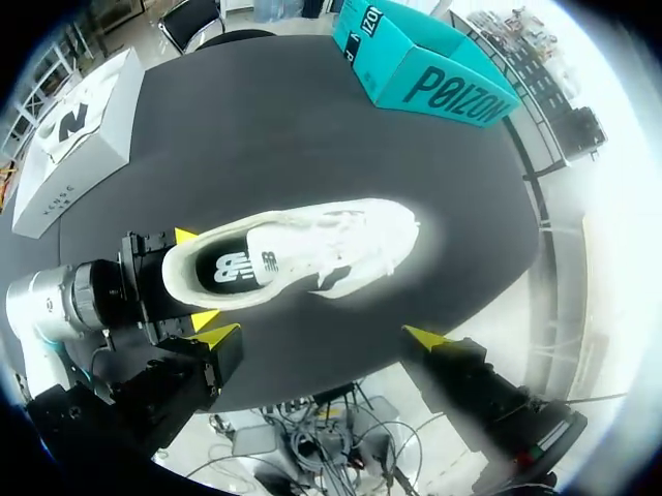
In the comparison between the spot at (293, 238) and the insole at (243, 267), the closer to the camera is the spot at (293, 238).
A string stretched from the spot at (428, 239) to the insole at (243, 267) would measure 0.274 m.
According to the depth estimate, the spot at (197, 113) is 0.265 m from the camera.
